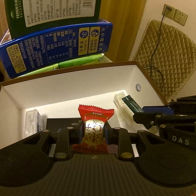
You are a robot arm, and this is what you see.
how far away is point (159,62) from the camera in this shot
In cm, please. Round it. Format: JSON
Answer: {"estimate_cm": 64}
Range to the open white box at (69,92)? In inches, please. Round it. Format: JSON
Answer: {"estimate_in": 11}
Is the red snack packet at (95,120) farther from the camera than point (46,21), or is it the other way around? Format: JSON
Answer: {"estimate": "point (46,21)"}
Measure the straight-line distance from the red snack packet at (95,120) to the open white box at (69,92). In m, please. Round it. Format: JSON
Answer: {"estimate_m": 0.16}
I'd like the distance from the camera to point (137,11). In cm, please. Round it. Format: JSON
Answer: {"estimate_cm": 54}
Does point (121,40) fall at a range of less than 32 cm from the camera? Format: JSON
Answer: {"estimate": false}
